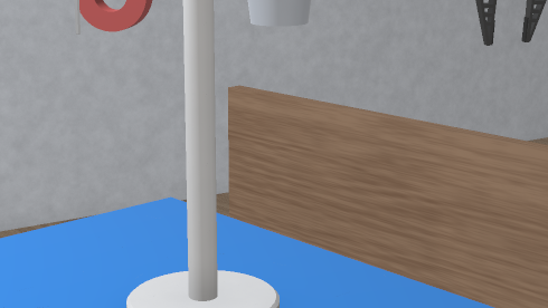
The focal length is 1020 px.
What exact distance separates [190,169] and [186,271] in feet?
0.445

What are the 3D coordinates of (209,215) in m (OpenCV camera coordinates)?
(-0.054, 0.052, 0.867)

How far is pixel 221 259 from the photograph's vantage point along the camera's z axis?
1026mm

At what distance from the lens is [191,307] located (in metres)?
0.870

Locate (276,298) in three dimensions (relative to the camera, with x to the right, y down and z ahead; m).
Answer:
(0.002, 0.125, 0.892)

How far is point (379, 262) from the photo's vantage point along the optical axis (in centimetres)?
114.4

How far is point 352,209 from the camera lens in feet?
3.808

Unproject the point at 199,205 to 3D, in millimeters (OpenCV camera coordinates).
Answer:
(-63, 44, 863)

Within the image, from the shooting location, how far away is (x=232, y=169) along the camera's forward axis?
4.288 ft

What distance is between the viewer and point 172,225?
3.707 feet

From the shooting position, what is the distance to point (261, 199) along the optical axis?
1275 mm

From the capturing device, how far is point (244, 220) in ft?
4.284

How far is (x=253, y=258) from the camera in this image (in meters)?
1.030
